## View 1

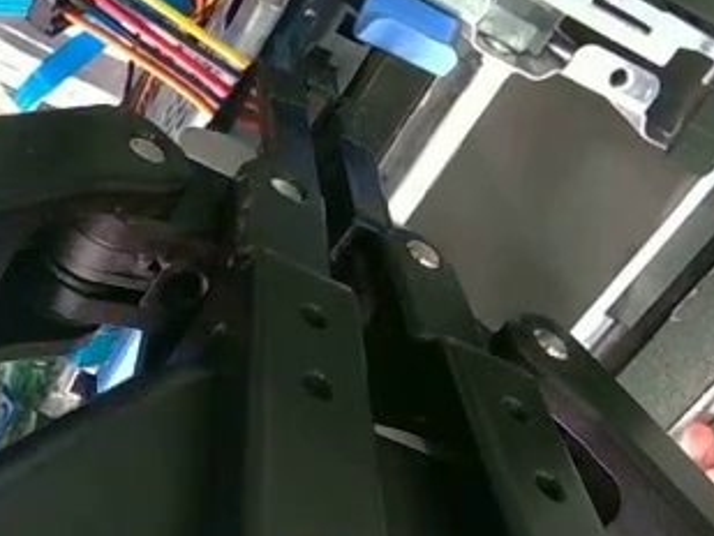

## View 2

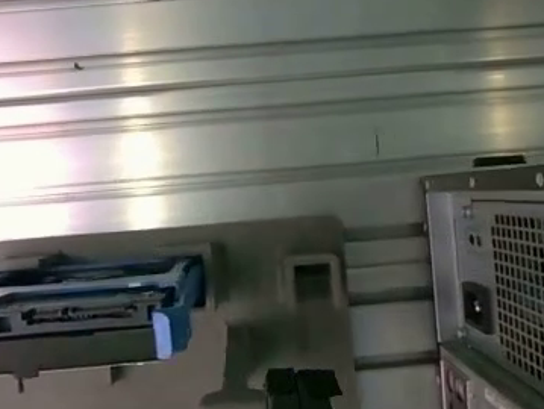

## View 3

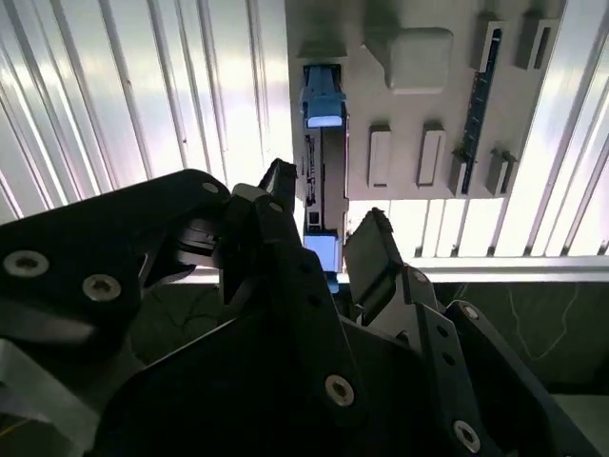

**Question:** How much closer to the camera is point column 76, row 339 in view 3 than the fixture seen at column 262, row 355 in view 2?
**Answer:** 30.9cm.

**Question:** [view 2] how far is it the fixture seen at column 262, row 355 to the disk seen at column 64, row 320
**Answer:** 17.5cm.

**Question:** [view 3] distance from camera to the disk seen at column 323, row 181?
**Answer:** 20.6cm.

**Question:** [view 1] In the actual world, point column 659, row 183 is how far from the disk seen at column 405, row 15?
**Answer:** 6.3cm.

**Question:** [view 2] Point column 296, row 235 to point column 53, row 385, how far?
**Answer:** 16.8cm.

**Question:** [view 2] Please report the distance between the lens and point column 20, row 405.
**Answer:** 35.9cm.

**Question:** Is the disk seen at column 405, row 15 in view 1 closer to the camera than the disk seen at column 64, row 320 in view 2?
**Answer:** Yes.

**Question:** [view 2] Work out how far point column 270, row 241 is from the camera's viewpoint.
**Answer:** 36.9cm.

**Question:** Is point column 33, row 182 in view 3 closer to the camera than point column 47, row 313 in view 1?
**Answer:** No.

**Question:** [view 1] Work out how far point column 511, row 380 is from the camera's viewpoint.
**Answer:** 10.3cm.

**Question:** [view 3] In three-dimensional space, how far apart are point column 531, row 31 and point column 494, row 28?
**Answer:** 3.2cm.

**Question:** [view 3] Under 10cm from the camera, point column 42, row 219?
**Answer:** Yes.

